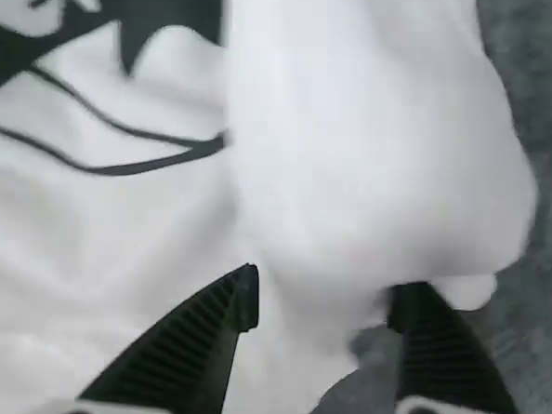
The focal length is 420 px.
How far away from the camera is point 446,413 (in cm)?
7.3

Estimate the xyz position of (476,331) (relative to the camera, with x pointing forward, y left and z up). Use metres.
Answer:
(0.182, -0.086, -0.054)

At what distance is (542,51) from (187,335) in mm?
143

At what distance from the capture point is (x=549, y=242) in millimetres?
170

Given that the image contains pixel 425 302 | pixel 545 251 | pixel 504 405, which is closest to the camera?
pixel 504 405

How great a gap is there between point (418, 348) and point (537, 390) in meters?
0.153

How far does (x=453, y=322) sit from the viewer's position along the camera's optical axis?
103 millimetres

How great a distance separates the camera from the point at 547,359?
0.194 metres

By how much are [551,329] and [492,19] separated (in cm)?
13.7

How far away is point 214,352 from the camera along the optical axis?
9.6cm

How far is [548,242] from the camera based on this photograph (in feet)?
0.557

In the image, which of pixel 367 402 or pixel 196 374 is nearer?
pixel 196 374

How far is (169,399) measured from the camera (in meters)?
0.082

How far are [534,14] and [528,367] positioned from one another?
0.499 ft

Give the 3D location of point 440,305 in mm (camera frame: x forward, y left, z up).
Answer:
(111, -43, -26)

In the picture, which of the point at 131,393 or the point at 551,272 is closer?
the point at 131,393

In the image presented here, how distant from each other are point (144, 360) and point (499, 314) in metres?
0.154

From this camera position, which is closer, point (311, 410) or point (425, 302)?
point (425, 302)

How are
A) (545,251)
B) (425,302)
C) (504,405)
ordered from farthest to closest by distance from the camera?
(545,251) → (425,302) → (504,405)

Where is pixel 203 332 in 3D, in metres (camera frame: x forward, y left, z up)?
(0.100, 0.017, -0.030)

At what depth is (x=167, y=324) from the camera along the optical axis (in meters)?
0.100

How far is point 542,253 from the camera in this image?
17.1cm
